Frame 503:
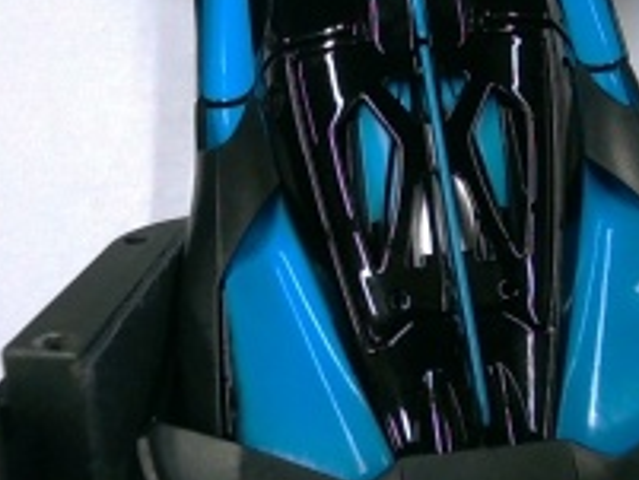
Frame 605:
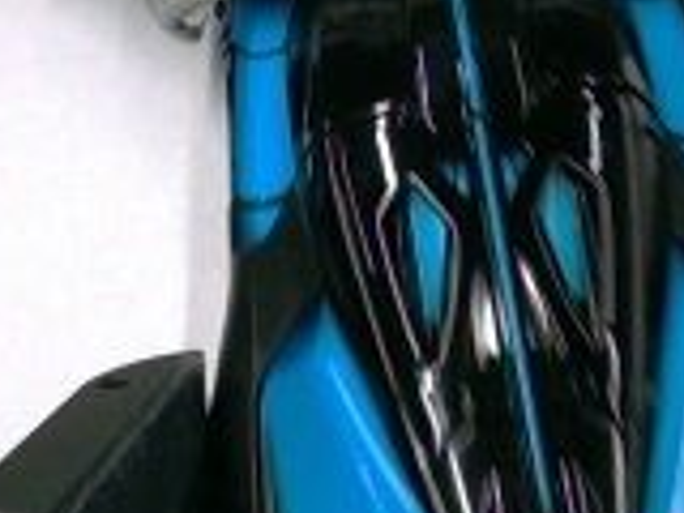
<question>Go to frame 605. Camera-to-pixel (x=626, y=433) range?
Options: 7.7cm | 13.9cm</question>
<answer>7.7cm</answer>
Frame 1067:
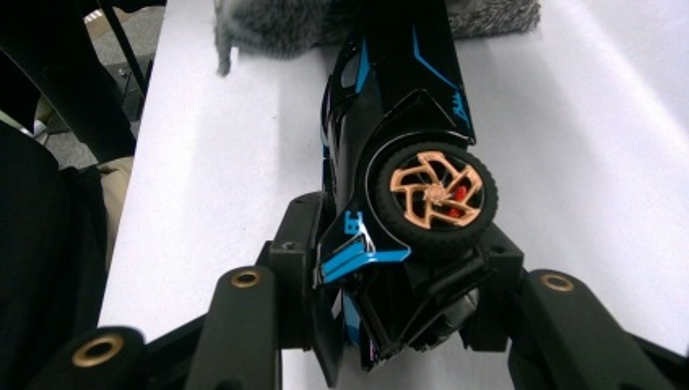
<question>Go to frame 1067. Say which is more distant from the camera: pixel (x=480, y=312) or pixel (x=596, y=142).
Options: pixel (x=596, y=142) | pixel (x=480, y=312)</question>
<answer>pixel (x=596, y=142)</answer>
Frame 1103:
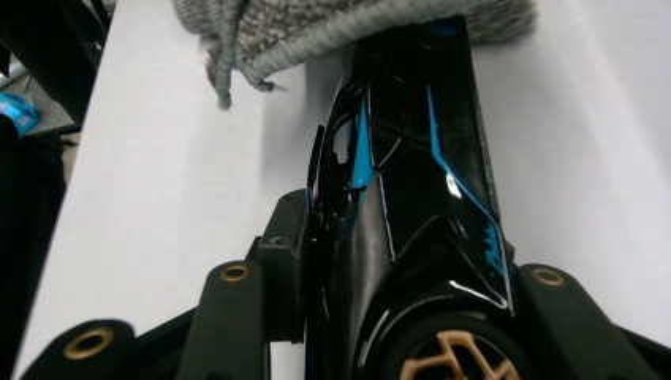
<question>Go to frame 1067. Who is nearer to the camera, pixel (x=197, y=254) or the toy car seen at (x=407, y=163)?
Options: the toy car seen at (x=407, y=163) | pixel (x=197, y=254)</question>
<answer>the toy car seen at (x=407, y=163)</answer>
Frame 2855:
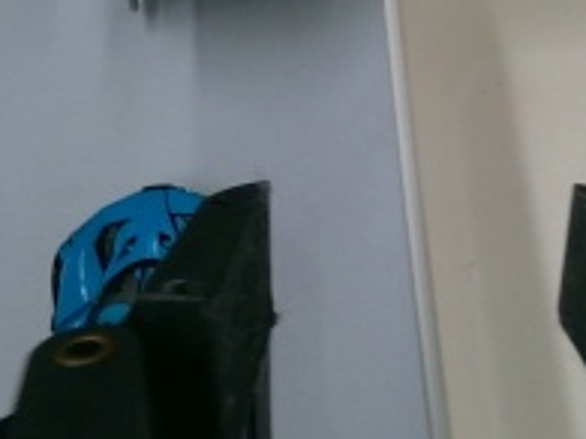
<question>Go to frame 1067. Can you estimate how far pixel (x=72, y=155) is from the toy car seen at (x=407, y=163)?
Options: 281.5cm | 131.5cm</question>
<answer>131.5cm</answer>
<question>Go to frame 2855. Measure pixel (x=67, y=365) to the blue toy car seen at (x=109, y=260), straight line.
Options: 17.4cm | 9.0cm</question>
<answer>17.4cm</answer>
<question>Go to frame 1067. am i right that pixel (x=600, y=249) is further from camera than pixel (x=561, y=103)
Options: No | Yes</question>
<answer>No</answer>
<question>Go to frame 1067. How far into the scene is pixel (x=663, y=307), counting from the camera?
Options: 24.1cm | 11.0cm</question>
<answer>11.0cm</answer>
